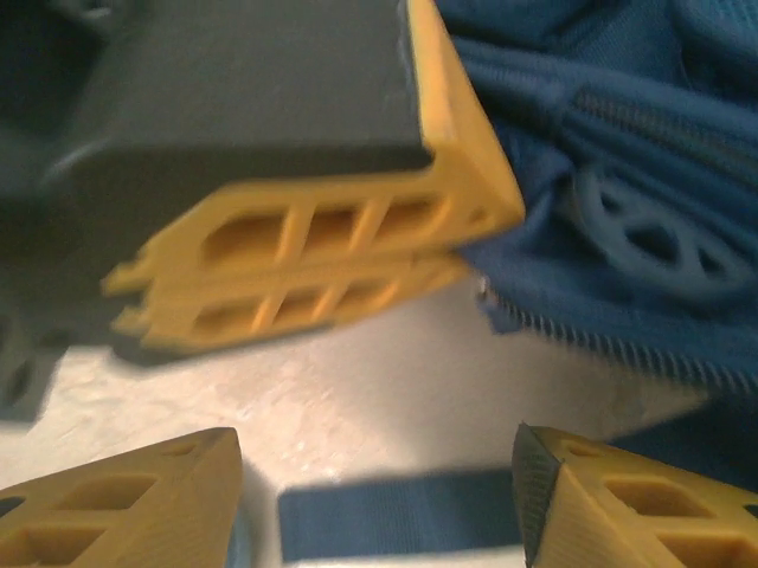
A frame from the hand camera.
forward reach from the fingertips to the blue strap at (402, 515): 40 mm
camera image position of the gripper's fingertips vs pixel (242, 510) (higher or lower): higher
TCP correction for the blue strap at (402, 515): 8 mm to the right; 74 mm down
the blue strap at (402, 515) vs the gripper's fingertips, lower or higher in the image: lower
